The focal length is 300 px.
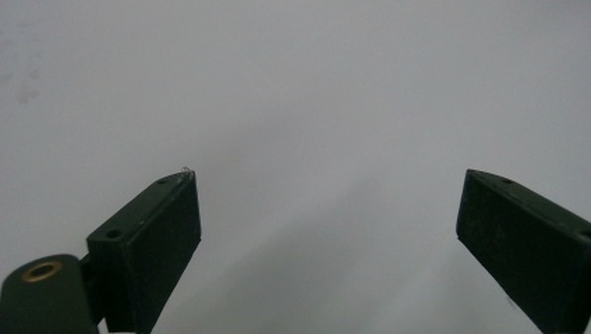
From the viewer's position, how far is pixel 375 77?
20.1 centimetres

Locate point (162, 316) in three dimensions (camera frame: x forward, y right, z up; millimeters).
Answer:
(123, -54, -62)

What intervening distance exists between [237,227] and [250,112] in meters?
0.07

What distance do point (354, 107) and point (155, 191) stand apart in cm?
13.6

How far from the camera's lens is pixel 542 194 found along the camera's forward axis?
0.496ft

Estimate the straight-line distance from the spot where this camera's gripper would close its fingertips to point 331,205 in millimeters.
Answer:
41

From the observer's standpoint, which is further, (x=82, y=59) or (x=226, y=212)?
(x=82, y=59)

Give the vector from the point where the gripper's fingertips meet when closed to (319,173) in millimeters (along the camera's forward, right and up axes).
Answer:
(48, 3, 3)

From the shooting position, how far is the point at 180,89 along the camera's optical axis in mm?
197

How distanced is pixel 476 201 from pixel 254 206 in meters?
0.10

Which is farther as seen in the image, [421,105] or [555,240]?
[421,105]

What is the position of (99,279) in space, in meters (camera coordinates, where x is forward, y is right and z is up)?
(0.062, -0.040, -0.023)

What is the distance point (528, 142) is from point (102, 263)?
8.10 inches

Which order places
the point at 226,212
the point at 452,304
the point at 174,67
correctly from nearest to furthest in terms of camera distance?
the point at 452,304 < the point at 226,212 < the point at 174,67

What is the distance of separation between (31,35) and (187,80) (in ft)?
0.47

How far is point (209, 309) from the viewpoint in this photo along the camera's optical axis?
12.5 cm

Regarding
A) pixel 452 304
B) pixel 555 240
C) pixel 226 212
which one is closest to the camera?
pixel 555 240

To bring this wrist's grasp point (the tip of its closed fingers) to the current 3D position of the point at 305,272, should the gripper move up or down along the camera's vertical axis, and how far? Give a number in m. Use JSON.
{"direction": "down", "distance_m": 0.040}

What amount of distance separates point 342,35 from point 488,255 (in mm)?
189

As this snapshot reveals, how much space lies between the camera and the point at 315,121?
0.18m

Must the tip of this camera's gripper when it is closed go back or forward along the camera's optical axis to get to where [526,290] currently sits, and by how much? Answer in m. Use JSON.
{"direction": "back", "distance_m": 0.039}

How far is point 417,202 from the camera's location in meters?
0.15

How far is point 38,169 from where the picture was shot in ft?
0.54

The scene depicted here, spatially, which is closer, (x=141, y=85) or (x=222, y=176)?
(x=222, y=176)

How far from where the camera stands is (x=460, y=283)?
0.423 ft

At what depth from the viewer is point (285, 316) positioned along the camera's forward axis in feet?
0.40

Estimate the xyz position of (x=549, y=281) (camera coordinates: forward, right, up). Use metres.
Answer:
(0.067, 0.057, -0.026)
